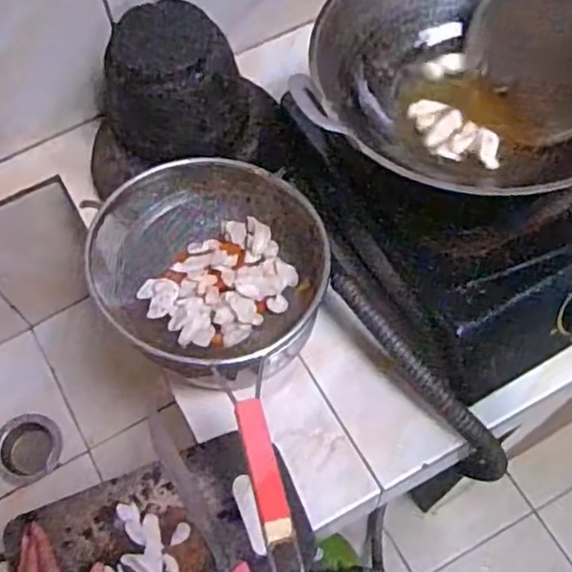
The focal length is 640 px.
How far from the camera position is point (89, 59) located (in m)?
0.766

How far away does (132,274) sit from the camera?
0.621 meters

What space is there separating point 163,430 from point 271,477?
0.194 m

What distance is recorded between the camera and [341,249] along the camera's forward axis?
657 millimetres

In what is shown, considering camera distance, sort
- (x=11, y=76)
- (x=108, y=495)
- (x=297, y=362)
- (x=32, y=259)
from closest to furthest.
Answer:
1. (x=108, y=495)
2. (x=297, y=362)
3. (x=11, y=76)
4. (x=32, y=259)

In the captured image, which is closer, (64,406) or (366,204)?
(366,204)

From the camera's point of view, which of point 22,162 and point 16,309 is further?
point 16,309

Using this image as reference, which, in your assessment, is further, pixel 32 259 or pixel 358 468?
pixel 32 259

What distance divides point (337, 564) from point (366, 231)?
2.186ft

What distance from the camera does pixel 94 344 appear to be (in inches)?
38.14

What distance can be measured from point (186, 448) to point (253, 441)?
6.30 inches

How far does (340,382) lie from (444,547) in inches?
30.82

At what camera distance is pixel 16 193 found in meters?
0.808

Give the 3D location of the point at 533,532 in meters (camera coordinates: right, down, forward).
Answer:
(0.501, 0.498, 1.251)

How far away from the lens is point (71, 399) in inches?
37.24

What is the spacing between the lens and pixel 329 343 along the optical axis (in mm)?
673

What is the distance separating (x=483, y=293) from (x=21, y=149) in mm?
574

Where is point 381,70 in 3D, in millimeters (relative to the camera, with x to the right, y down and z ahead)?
(96, -213, 666)

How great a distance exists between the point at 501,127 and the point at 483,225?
10.7cm

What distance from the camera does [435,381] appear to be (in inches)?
24.37

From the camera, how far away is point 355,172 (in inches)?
25.57

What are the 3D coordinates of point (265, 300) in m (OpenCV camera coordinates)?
(-0.020, 0.016, 0.629)

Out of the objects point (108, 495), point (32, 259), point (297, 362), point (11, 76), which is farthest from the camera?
point (32, 259)
